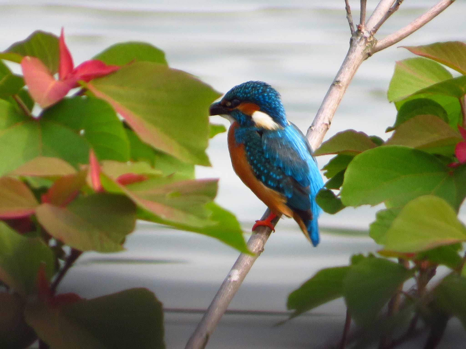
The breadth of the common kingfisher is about 5.4 cm.
